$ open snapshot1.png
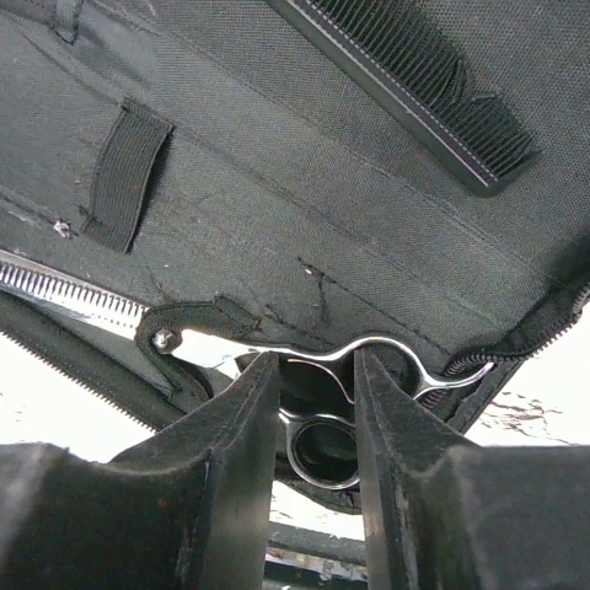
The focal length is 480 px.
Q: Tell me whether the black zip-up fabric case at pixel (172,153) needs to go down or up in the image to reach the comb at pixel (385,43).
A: up
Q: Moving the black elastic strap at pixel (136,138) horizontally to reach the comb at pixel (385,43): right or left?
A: right
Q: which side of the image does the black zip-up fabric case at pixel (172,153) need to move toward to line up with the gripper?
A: right
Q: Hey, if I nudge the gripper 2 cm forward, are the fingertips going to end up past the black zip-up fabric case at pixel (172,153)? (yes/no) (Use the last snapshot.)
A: No
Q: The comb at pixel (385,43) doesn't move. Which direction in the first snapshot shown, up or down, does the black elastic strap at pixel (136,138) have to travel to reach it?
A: up
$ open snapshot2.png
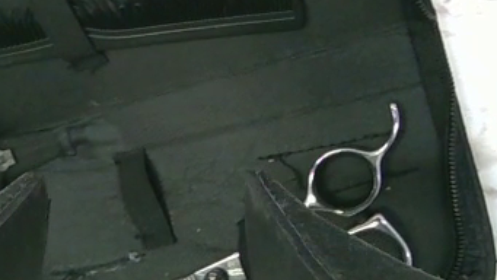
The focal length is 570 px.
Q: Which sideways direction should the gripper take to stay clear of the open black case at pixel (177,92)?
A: left
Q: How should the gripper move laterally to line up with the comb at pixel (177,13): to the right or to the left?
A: right
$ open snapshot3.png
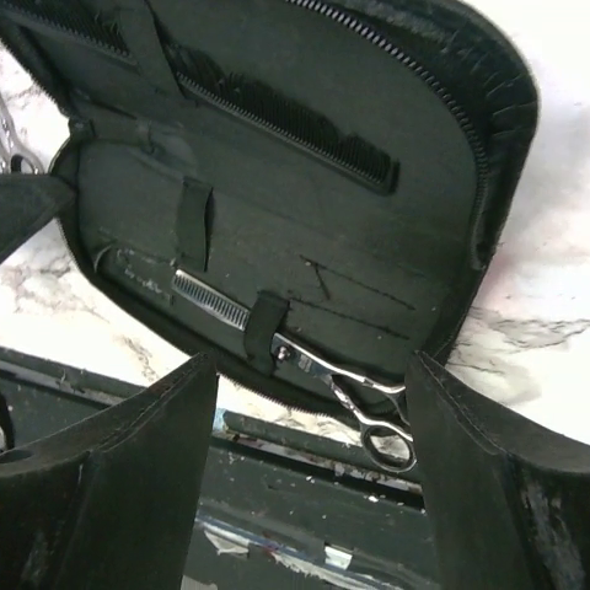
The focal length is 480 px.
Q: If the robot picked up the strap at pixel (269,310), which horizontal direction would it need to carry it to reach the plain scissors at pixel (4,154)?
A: left
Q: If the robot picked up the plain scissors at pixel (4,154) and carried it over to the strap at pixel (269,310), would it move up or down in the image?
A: down
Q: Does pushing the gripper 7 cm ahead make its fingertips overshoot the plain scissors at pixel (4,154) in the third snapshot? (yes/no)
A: No
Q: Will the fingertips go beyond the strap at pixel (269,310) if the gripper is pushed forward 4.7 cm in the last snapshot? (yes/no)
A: No
